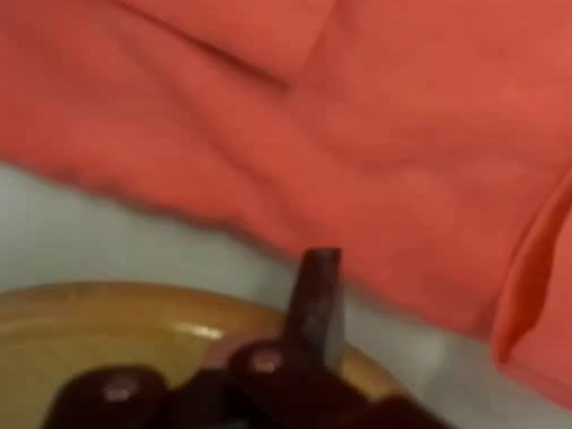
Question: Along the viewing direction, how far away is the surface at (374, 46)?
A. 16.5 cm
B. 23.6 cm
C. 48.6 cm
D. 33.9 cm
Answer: A.

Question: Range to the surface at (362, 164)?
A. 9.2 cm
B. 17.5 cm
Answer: B.

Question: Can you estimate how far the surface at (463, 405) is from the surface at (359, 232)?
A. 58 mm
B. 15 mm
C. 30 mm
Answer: A.

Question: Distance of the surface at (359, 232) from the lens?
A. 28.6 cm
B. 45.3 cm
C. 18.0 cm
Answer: C.

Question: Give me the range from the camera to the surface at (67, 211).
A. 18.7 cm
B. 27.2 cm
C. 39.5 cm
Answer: A.

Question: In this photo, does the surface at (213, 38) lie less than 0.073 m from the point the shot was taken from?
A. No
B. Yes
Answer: A.

